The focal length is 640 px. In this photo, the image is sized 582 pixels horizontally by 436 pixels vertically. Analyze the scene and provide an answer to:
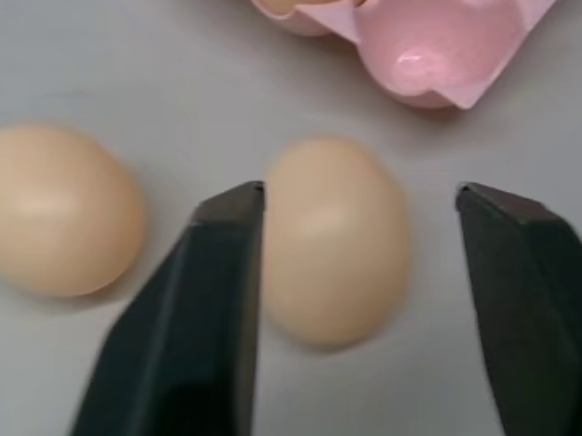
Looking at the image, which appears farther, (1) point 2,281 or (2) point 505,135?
(2) point 505,135

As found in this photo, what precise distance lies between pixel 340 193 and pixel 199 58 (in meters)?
0.09

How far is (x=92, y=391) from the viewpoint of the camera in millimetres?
68

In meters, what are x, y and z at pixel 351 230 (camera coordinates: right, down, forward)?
(0.013, 0.003, 0.140)

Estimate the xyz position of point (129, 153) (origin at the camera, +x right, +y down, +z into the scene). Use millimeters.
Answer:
(-46, -19, 181)

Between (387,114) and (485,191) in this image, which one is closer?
(485,191)

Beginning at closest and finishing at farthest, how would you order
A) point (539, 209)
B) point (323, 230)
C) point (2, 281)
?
point (539, 209)
point (323, 230)
point (2, 281)

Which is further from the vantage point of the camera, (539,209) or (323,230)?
(323,230)

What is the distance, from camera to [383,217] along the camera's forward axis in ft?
0.48

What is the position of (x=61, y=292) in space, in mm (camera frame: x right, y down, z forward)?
(-52, 17, 146)

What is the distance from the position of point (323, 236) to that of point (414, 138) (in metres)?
0.07

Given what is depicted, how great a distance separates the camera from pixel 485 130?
191 millimetres

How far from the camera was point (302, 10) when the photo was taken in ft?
0.57

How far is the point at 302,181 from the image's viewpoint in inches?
5.56

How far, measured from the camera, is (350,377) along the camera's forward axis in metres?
0.15

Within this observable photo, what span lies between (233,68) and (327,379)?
4.03 inches

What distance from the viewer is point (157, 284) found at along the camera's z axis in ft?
0.25

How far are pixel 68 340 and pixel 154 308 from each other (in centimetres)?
9.1

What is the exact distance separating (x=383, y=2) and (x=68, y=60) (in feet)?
0.33

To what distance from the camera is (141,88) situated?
0.634 feet

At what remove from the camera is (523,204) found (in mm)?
92

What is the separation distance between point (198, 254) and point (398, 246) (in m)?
0.08

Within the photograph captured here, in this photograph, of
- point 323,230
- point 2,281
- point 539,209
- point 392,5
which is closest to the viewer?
point 539,209
